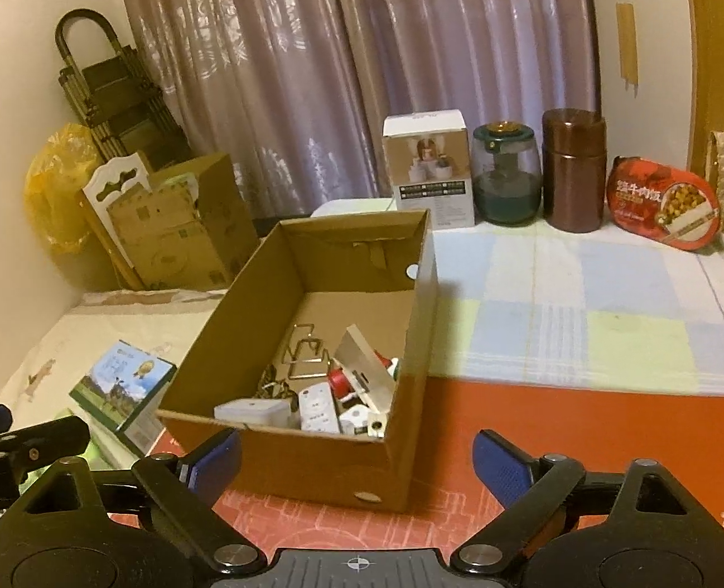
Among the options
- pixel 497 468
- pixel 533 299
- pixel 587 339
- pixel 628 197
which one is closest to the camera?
pixel 497 468

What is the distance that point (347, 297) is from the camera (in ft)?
2.032

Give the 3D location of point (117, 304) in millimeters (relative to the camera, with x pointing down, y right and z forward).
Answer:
(20, -897, 1353)

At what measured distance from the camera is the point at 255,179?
189.7 cm

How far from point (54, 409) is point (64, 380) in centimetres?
12.6

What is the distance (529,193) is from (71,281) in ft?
5.585

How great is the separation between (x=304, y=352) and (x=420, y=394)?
19.5 cm

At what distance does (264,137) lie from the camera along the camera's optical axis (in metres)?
1.735

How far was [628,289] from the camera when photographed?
20.09 inches

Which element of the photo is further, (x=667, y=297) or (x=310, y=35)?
(x=310, y=35)

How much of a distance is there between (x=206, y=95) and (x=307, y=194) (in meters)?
0.682

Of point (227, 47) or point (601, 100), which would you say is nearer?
point (601, 100)

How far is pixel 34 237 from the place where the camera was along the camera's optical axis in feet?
4.146

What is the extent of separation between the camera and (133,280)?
1388 mm

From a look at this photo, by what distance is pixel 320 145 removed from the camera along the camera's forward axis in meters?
1.715

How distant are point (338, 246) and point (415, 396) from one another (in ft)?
0.873

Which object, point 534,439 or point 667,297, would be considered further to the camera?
point 667,297

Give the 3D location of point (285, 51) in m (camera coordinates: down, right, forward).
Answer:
(-0.980, -0.299, 1.453)

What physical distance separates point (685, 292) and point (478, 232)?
36.0cm

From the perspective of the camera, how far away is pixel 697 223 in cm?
51.0

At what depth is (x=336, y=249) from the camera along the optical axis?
58.4cm

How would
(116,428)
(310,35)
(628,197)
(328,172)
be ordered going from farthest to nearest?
(328,172) → (310,35) → (116,428) → (628,197)

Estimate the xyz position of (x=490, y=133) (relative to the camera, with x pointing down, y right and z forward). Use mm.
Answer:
(-266, 207, 627)
